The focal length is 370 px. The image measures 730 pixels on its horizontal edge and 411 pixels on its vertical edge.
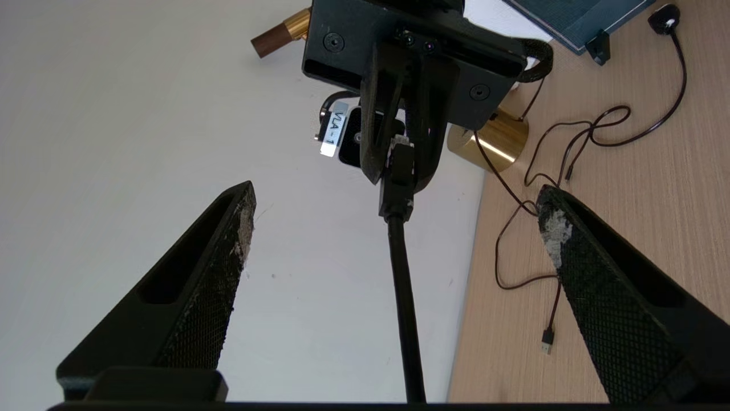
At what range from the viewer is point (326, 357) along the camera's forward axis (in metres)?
0.537

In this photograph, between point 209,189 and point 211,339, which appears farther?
point 209,189

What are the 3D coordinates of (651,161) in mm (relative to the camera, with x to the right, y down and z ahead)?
(336, -56, 436)

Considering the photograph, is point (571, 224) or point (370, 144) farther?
point (370, 144)

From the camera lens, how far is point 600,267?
0.068 meters

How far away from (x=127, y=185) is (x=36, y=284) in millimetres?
165

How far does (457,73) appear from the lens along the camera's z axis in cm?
17.8

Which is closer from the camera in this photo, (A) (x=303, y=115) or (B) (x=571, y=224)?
(B) (x=571, y=224)

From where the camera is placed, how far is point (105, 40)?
1.992 ft

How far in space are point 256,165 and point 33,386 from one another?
39.1 cm

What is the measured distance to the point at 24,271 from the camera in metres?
0.465

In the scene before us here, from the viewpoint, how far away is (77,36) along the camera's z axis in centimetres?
59.6

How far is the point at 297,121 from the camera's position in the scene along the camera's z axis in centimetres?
66.7

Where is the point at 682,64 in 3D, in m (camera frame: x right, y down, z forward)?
(0.383, -0.175, 0.450)

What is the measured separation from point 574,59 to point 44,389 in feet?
2.981

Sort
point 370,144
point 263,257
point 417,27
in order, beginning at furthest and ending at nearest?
1. point 263,257
2. point 417,27
3. point 370,144

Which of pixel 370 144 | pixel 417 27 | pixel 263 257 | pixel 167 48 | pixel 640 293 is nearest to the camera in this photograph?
pixel 640 293

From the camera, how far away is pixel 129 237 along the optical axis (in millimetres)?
515

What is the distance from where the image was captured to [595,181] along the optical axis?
0.497m

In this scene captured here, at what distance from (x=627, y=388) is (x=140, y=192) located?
2.003 feet

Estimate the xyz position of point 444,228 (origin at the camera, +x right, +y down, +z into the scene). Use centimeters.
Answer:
(14.3, 3.6, 68.6)

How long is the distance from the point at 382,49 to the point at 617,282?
5.68 inches

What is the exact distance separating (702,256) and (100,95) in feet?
2.607
